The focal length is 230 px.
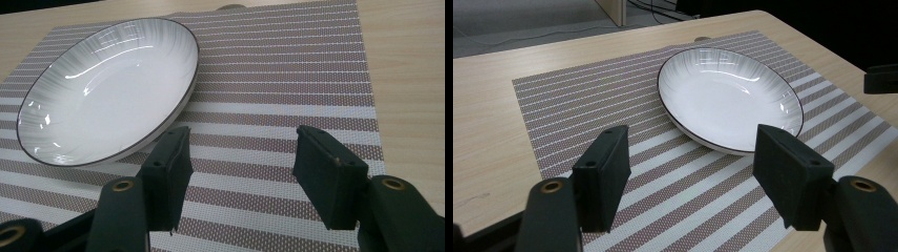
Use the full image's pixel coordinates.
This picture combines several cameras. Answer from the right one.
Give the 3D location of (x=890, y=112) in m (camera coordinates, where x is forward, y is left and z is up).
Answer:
(0.364, -0.347, 0.022)

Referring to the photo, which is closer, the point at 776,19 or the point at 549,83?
the point at 549,83

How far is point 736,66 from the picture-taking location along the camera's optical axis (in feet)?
1.112

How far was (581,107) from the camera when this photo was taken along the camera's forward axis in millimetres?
265

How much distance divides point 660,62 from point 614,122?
13.7cm

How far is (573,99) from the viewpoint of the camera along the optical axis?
0.889 ft

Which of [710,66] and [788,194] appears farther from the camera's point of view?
[710,66]

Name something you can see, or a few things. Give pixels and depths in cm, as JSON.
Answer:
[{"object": "plate", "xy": [726, 97], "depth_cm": 31.4}]

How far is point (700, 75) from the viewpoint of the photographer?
12.86 inches

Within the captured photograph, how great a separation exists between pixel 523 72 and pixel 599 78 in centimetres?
9.3

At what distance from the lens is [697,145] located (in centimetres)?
25.8

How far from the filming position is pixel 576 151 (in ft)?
0.746

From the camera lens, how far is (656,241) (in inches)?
7.33

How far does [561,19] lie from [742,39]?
160.8cm

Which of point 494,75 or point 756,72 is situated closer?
point 494,75

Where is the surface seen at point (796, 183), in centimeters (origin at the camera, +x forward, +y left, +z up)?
(7.4, -3.9, -1.8)

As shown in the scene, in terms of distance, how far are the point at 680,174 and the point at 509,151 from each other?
0.543 ft

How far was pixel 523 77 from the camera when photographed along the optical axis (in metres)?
0.281
